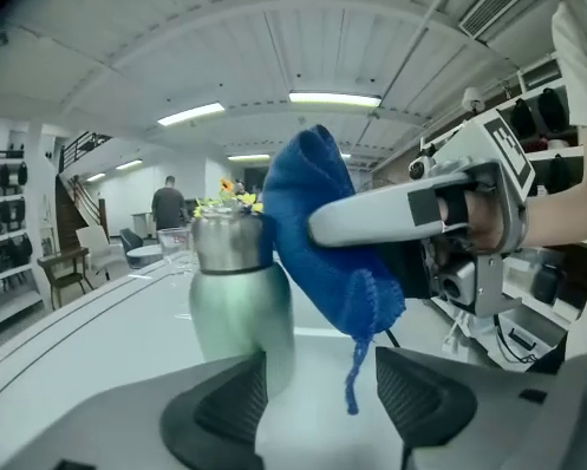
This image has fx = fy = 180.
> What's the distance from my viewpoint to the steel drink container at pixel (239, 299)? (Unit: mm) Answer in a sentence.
The image puts the steel drink container at pixel (239, 299) at a depth of 92mm.
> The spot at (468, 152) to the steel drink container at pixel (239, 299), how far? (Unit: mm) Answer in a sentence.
Measured in 3D, the distance from the spot at (468, 152) to the steel drink container at pixel (239, 299) is 176mm.
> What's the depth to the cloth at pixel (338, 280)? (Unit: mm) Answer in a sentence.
Relative to the camera, the cloth at pixel (338, 280) sits at a depth of 100mm.
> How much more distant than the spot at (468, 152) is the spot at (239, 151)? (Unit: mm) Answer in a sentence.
The front-to-back separation from the spot at (468, 152) back to the spot at (239, 151) is 4665mm.
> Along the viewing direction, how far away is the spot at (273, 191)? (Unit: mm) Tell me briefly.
The spot at (273, 191) appears at a camera distance of 114mm.
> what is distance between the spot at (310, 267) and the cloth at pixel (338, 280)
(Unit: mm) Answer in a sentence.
The segment joining the spot at (310, 267) and the cloth at pixel (338, 280) has a length of 19mm.
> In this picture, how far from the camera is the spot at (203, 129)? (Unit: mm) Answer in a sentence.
In this image, the depth of the spot at (203, 129) is roughly 3572mm.
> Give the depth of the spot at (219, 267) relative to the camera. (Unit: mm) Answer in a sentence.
The camera's distance to the spot at (219, 267) comes out to 97mm.
